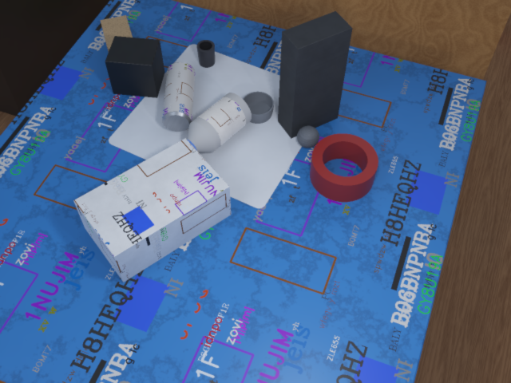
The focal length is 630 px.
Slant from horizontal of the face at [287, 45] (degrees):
89 degrees
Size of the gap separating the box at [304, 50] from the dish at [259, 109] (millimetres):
13 mm
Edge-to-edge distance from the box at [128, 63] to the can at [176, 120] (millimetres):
13 mm
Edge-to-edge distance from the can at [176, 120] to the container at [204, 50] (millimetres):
40 mm
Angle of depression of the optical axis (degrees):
55 degrees
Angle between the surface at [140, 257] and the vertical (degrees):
0 degrees
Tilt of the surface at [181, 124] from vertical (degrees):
0 degrees
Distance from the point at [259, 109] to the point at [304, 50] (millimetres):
223 mm
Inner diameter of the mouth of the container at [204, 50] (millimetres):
26 mm
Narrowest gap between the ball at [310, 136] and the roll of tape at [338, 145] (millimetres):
15 mm
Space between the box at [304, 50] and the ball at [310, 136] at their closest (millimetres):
5 mm
